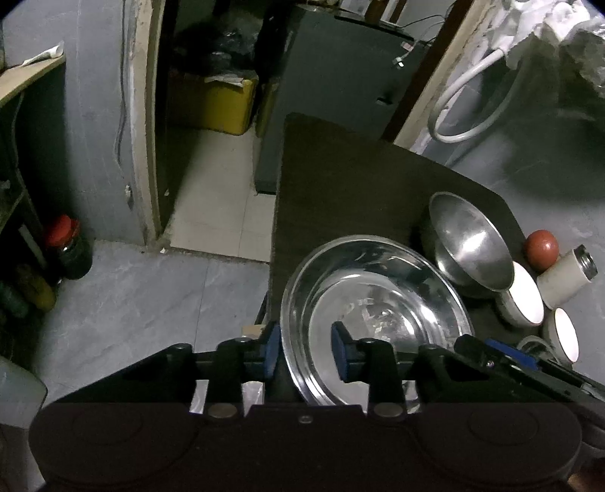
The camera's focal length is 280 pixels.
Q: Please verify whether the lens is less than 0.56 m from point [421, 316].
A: yes
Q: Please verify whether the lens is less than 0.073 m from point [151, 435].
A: yes
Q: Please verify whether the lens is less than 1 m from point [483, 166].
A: yes
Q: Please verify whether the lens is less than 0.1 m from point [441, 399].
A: yes
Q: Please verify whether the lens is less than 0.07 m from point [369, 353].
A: no
